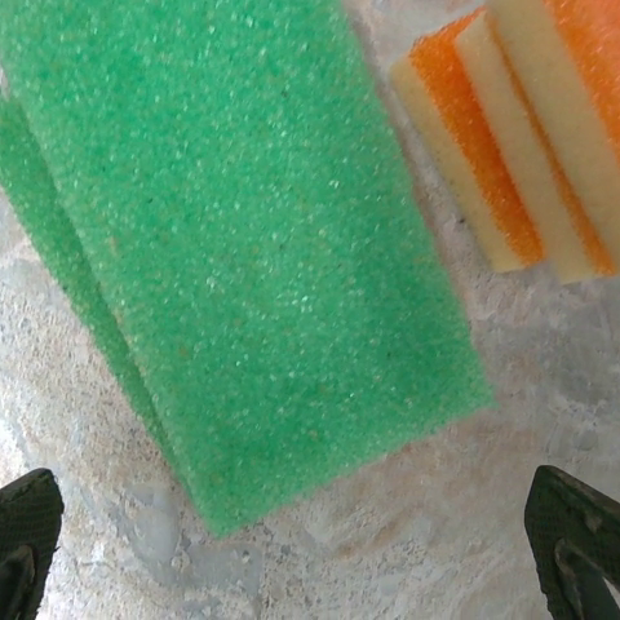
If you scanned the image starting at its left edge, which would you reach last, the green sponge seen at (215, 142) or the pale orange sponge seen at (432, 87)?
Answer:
the pale orange sponge
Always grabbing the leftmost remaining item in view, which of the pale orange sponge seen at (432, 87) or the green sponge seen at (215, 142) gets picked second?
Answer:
the pale orange sponge
